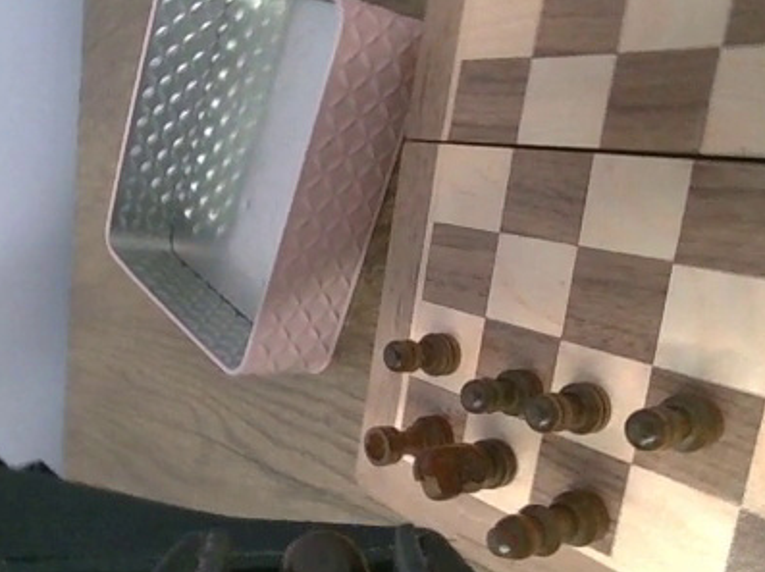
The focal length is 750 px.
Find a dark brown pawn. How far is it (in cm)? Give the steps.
Location: (575, 520)
Edge pixels: (539, 505), (555, 551)
Apparent size = √((555 − 539)² + (551 − 505)²) = 49 px
Real size ≈ 1.3 cm
Depth = focal length × real size / apparent size = 750 × 1.3 / 49 = 19.9 cm
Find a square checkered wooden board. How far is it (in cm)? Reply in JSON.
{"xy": [758, 33], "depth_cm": 19.2}
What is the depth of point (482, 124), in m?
0.263
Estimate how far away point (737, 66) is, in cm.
19.6
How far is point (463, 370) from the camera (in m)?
0.269
